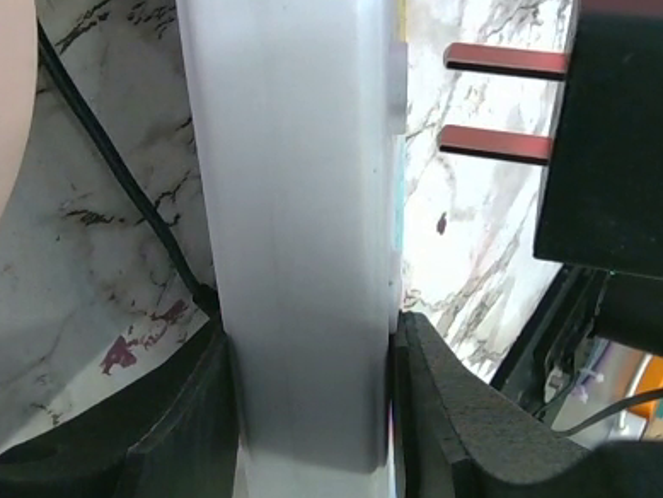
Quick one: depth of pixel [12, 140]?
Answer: Around 3.6 inches
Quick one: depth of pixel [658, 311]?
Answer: Around 17.7 inches
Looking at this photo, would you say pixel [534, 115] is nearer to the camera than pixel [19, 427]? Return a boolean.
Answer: False
